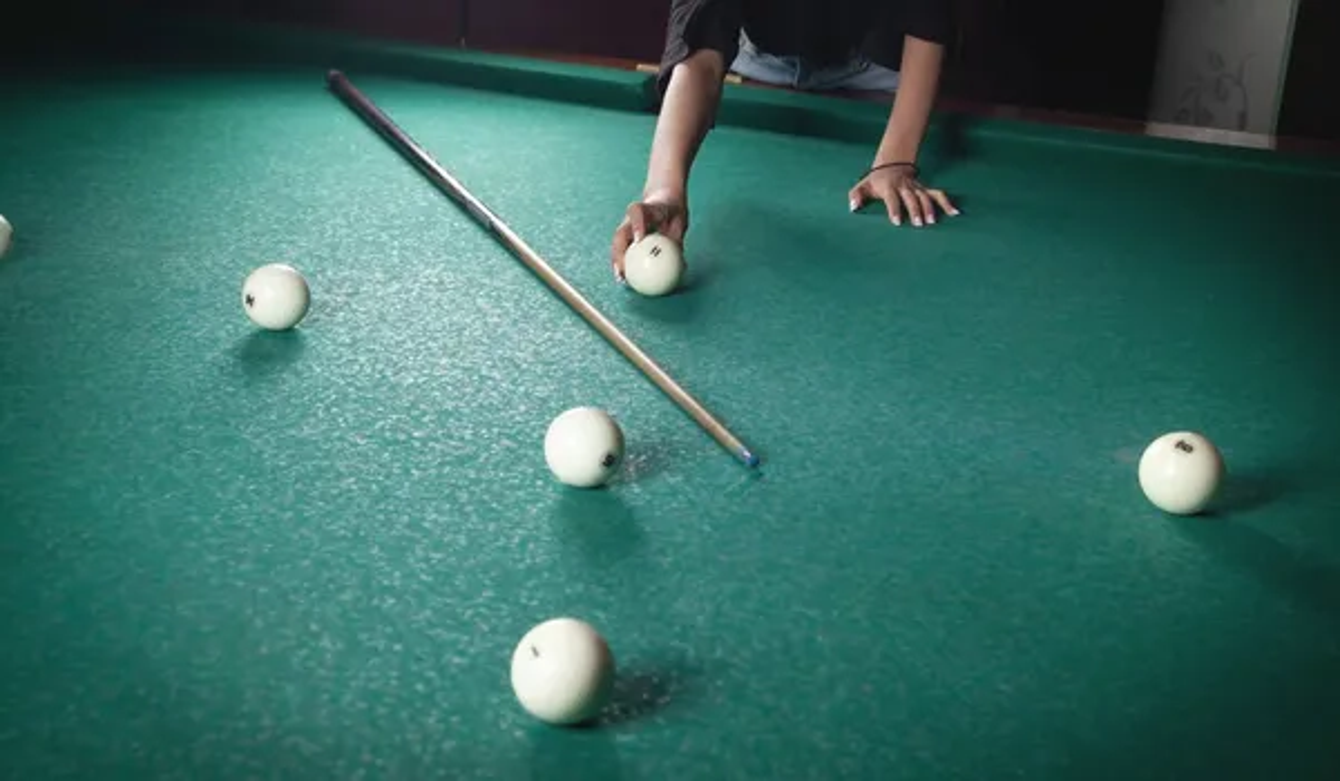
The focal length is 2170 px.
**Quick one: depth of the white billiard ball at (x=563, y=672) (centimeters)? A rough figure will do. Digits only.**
141

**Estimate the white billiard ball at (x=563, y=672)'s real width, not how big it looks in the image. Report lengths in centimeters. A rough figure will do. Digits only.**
7

